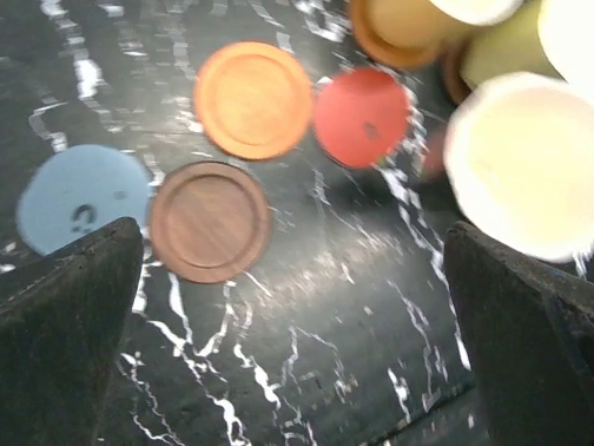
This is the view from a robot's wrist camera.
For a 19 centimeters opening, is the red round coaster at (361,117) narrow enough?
Yes
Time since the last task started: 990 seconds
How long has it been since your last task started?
990 seconds
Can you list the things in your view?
Coloured round discs, blurry cup-like objects, gripper fingers
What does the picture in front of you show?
It shows several coloured round discs and some blurry cup-like objects on a dark marbled surface, with two dark gripper fingers at the lower edges.
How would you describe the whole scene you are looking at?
You are looking down at a black surface with white marble-like veins. Flat round discs in blue, brown, orange and red lie on it, and pale, rounded cup-like objects crowd the upper right. Two dark gripper fingers reach in from the lower left and lower right.
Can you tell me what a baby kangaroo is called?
A joey
